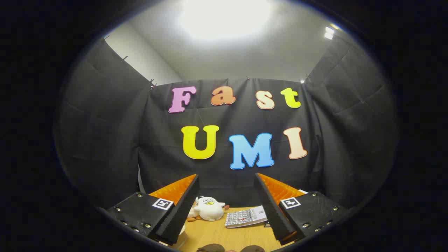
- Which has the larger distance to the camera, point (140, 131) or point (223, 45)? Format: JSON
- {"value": "point (223, 45)"}
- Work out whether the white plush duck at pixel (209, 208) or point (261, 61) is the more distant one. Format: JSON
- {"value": "point (261, 61)"}
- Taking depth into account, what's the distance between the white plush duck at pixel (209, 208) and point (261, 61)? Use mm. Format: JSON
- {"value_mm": 2650}
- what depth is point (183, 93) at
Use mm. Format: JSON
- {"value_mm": 1099}
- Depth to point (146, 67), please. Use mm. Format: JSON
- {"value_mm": 1292}
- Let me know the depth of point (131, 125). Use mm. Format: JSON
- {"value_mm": 823}
